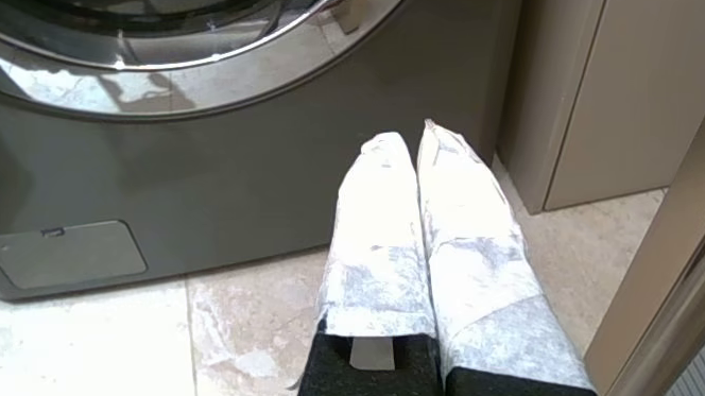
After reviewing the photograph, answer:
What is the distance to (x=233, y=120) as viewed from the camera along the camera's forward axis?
27.20 inches

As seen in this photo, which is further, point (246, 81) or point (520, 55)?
point (520, 55)

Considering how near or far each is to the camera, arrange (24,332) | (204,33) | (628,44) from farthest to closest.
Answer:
(24,332) > (628,44) > (204,33)

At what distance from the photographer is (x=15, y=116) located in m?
0.64

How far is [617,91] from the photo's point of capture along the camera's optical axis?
76.5cm

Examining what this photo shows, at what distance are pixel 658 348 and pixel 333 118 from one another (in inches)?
15.22

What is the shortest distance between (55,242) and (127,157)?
0.546 feet

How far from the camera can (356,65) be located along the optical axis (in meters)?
0.67

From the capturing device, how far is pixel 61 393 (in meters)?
0.80

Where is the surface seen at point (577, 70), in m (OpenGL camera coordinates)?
(0.243, 0.138, -0.732)

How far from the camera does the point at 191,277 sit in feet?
2.94

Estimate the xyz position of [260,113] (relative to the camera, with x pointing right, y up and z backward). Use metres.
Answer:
(-0.093, 0.086, -0.691)

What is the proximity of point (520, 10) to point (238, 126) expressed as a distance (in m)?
0.34

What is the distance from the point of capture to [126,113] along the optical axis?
63.9 cm

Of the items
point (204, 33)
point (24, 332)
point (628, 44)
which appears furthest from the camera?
point (24, 332)

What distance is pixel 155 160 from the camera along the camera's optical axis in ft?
2.35

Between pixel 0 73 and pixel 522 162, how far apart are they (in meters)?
0.62

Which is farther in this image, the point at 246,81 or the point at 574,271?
the point at 574,271

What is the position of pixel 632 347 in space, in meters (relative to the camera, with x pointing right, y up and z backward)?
(0.207, -0.111, -0.505)

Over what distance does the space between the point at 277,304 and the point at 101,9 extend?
1.424 ft

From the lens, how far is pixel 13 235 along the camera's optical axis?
0.77 metres

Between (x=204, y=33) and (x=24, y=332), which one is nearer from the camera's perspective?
(x=204, y=33)

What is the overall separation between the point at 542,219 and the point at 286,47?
0.48 metres
